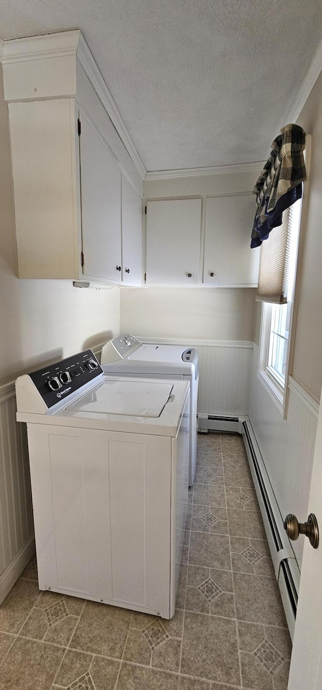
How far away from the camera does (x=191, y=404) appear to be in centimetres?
205

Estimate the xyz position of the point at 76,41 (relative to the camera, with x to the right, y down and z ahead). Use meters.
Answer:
(-0.34, -1.20, 1.18)

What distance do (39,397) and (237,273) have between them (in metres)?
1.92

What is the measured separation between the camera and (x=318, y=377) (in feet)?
3.76

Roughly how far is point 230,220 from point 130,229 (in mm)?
859

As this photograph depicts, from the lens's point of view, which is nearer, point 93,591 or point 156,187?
point 93,591

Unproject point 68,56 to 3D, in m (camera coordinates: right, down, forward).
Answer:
(-0.38, -1.17, 1.21)

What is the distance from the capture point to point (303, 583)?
2.35ft

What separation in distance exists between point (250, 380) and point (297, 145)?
199 cm

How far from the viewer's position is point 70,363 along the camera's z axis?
162 centimetres

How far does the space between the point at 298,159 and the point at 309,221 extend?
29cm

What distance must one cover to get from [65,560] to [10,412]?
72 cm

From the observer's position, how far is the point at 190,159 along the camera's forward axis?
227 centimetres

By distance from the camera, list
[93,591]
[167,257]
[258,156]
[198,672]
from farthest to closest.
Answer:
[167,257], [258,156], [93,591], [198,672]

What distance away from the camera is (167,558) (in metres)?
1.23

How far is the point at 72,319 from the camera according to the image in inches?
78.2

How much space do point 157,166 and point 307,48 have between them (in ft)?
4.48

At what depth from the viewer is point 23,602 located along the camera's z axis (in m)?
1.37

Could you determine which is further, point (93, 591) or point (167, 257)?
point (167, 257)

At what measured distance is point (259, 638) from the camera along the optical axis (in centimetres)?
123

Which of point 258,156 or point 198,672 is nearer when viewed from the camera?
point 198,672

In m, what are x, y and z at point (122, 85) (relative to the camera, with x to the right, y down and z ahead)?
(-0.19, -1.27, 1.46)

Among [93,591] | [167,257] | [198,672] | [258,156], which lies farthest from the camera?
[167,257]
